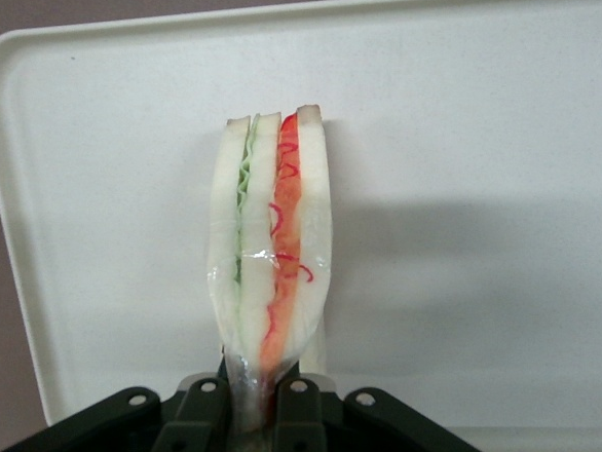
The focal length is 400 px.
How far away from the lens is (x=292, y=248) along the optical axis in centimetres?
14.1

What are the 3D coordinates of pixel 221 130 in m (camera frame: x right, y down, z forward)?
(-0.045, -0.053, 0.223)

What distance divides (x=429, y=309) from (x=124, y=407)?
0.591 ft

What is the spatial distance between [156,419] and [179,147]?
0.16 m

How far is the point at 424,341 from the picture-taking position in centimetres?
24.1

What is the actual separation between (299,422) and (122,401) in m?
0.05

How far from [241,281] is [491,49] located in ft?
0.57

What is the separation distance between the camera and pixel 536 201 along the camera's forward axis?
0.720 ft

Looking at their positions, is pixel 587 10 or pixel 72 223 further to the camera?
pixel 72 223

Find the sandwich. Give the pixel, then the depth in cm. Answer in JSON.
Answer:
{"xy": [270, 243], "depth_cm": 14.1}

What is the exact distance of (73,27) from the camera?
21.3 cm

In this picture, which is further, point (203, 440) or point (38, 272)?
point (38, 272)

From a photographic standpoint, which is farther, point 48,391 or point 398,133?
point 48,391

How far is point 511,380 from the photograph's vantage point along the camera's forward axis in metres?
0.24

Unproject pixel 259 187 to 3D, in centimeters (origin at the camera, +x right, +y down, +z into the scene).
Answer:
(-1.6, -1.5, 15.0)

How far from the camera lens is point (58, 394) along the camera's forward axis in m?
0.27

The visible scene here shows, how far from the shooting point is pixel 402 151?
8.60 inches

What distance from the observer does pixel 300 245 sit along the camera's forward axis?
0.14 meters

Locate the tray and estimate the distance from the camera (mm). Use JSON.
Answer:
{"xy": [478, 130], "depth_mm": 214}
